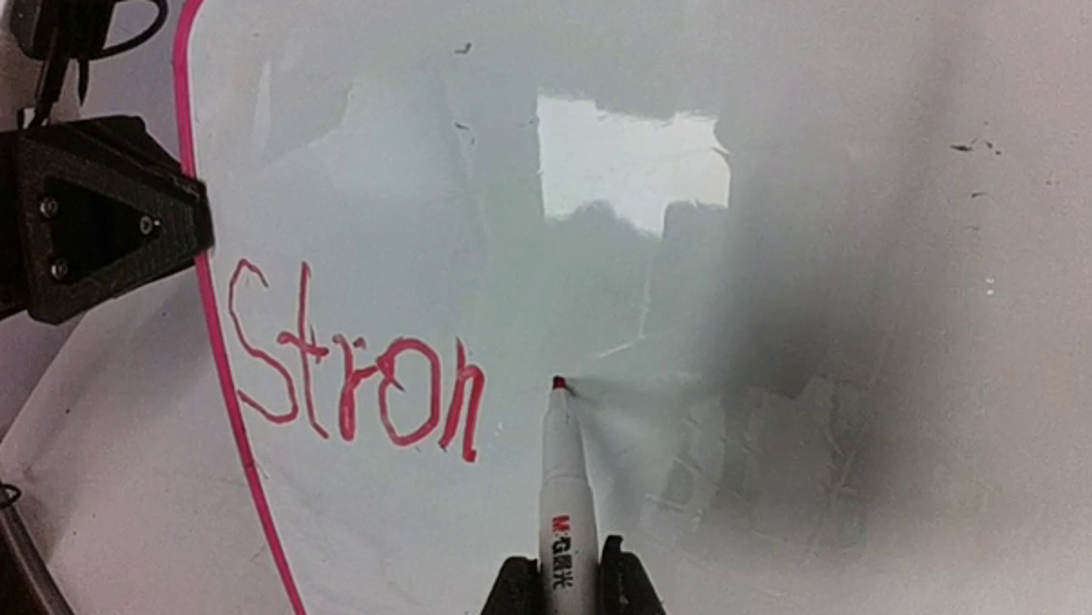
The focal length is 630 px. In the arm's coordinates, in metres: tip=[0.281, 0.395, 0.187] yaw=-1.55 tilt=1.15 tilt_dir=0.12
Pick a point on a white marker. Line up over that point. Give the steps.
White marker: at (570, 556)
Where the gripper would land: (582, 577)
Error right in the picture ~ 0.001 m
Error up in the picture ~ 0.001 m
Picture right, in the arm's axes = (cos(yaw), sin(yaw)) = (cos(-1.55), sin(-1.55)) = (0.021, -1.000)
Picture up, in the arm's axes = (-sin(yaw), cos(yaw)) = (1.000, 0.021)
Move = error right * picture right + error up * picture up = 0.001 * (0.021, -1.000) + 0.001 * (1.000, 0.021) = (0.001, -0.001) m
Goal = tip + move = (0.281, 0.395) + (0.001, -0.001) = (0.282, 0.394) m
Distance to move = sqrt(0.001**2 + (-0.001)**2) = 0.001 m
Lined up to begin with (within 0.02 m)? 0.001 < 0.02, so yes
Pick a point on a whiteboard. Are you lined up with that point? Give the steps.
Whiteboard: at (780, 165)
Where the gripper would land: (582, 577)
Error right in the picture ~ 0.045 m
Error up in the picture ~ 0.069 m
Picture right, in the arm's axes = (cos(yaw), sin(yaw)) = (cos(-1.55), sin(-1.55)) = (0.021, -1.000)
Picture up, in the arm's axes = (-sin(yaw), cos(yaw)) = (1.000, 0.021)
Move = error right * picture right + error up * picture up = 0.045 * (0.021, -1.000) + 0.069 * (1.000, 0.021) = (0.070, -0.044) m
Goal = tip + move = (0.281, 0.395) + (0.070, -0.044) = (0.351, 0.351) m
Distance to move = sqrt(0.070**2 + (-0.044)**2) = 0.083 m
Lined up (within 0.02 m)? 0.083 >= 0.02, so no
